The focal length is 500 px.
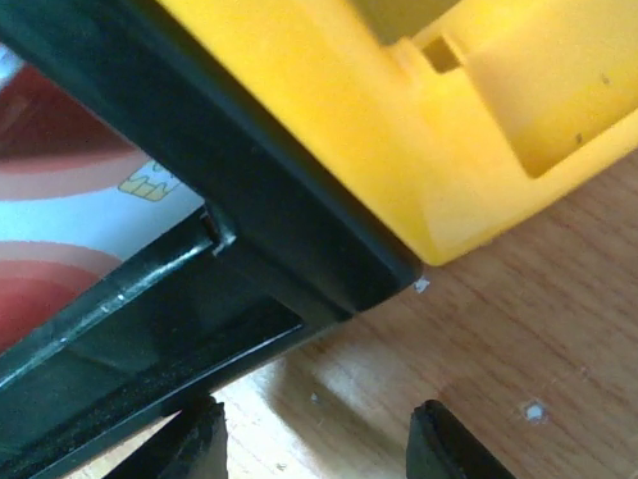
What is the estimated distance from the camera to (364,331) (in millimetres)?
99

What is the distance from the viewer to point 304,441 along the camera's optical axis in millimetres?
105

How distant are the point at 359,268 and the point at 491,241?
3.8 centimetres

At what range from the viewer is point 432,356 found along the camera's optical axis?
0.312 feet

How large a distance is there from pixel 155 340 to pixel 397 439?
2.13 inches

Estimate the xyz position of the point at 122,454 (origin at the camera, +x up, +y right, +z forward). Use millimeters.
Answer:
(-53, -49, 123)

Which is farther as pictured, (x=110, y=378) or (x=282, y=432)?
(x=282, y=432)

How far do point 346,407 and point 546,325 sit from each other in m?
0.04

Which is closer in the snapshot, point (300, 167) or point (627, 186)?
point (300, 167)

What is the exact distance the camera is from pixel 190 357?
0.07 meters

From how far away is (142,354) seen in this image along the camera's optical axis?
7.2cm

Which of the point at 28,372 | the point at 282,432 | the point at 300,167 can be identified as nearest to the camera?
the point at 300,167

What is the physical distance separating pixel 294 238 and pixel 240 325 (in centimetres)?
1.9

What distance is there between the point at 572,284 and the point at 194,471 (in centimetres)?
6.9

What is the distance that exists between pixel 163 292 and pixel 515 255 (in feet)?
0.20

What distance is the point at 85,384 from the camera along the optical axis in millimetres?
76

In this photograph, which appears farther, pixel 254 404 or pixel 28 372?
pixel 254 404

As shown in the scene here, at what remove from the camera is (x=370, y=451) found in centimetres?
10.0

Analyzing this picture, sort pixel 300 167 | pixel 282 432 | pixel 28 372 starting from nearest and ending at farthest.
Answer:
pixel 300 167 → pixel 28 372 → pixel 282 432

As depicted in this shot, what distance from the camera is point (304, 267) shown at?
0.06m

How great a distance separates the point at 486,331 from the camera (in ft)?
0.30

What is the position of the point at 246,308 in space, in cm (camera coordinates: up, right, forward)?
(-0.9, -1.0, 6.8)

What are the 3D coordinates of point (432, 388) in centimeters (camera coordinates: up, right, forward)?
(-2.9, 2.2, 9.5)
